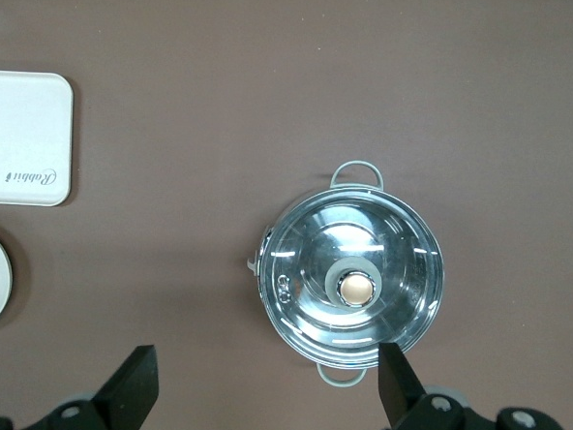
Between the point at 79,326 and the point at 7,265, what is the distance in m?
0.156

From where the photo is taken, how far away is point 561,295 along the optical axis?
60.9cm

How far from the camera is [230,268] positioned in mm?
631

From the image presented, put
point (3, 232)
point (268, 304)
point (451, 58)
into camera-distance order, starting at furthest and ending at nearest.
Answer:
1. point (3, 232)
2. point (451, 58)
3. point (268, 304)

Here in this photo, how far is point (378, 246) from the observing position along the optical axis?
1.902 feet

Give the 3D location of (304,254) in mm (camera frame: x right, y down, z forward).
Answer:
(28, 60, 580)

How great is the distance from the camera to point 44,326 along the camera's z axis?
2.133ft

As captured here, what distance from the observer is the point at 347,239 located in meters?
0.582

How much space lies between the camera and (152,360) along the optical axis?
144mm

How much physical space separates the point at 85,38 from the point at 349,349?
0.651 meters

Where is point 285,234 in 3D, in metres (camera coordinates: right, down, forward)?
(-0.002, 0.026, 0.503)

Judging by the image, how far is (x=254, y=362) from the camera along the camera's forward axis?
637mm

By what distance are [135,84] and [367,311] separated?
52.6cm

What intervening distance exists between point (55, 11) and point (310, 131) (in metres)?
0.470

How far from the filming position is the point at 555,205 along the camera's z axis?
0.603 m

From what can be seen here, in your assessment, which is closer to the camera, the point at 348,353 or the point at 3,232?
the point at 348,353

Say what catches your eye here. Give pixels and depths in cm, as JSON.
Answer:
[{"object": "pot", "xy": [344, 280], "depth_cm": 43.6}]

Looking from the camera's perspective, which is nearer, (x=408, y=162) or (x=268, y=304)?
(x=268, y=304)
